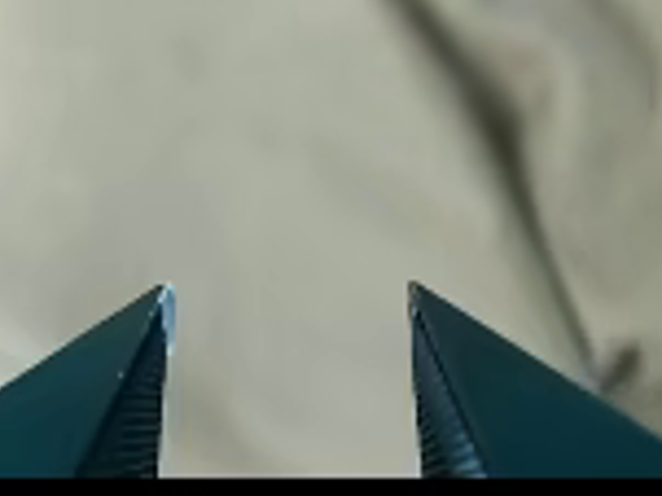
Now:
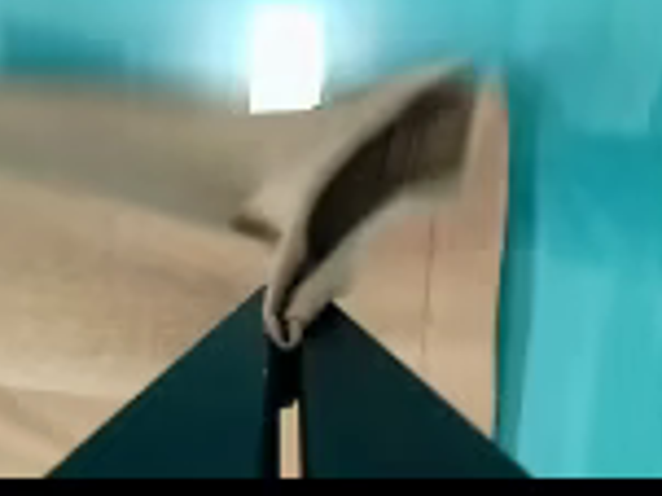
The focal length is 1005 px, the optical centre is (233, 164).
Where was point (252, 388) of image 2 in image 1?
on the gripper
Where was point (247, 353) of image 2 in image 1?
on the gripper
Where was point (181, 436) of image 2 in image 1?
on the gripper
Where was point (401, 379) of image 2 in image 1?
on the gripper
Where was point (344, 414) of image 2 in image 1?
on the gripper
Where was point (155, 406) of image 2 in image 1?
on the gripper
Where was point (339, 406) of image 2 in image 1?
on the gripper
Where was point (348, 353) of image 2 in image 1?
on the gripper
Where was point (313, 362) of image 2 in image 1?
on the gripper
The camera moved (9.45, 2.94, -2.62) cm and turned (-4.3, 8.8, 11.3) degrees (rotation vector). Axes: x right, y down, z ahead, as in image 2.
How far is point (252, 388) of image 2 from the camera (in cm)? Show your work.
In image 1: it moves with the camera, so can't triangulate
Estimated depth ≈ 12.8 cm
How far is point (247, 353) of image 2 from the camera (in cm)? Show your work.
In image 1: it moves with the camera, so can't triangulate
Estimated depth ≈ 13.8 cm
